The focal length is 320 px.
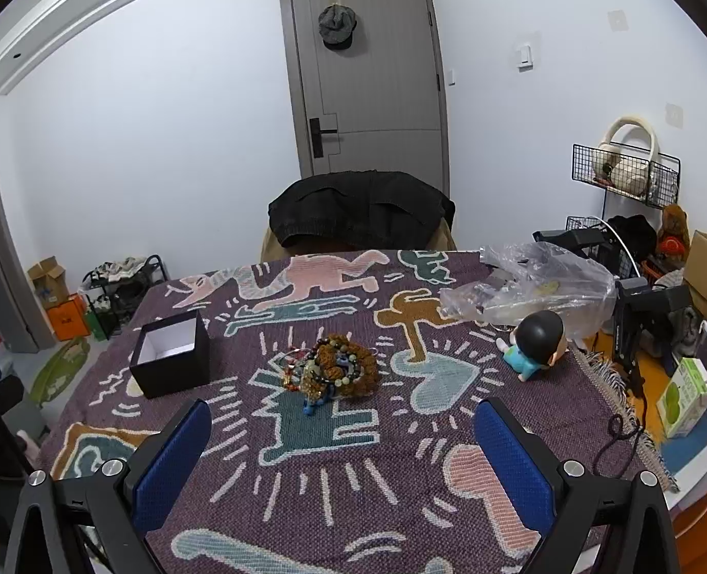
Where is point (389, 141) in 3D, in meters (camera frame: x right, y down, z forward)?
(0.215, -0.846, 1.694)

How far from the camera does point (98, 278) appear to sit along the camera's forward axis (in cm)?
157.0

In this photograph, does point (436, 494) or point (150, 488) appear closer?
point (150, 488)

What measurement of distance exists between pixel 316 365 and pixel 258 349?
13.5 cm

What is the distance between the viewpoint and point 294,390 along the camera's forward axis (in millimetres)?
363

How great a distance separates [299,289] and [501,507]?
19.72 inches

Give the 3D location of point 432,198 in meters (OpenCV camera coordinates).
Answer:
(0.214, -0.243, 0.818)

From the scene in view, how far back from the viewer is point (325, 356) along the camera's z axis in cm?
34.8

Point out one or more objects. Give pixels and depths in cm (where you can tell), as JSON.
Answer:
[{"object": "beads", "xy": [334, 365], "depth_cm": 34.2}, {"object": "doll", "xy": [535, 344], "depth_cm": 31.0}, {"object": "door", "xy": [367, 86], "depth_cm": 152.8}, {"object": "box", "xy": [171, 353]}]

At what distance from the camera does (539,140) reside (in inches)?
35.35

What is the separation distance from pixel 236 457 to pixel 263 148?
1.713 metres

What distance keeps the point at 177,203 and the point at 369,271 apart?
1.614m

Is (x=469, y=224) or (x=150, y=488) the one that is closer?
(x=150, y=488)

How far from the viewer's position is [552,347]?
29.6 centimetres

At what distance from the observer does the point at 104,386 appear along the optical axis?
0.369m

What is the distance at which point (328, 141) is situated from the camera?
1656mm

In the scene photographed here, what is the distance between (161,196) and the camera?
5.393 ft

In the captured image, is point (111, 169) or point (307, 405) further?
point (111, 169)
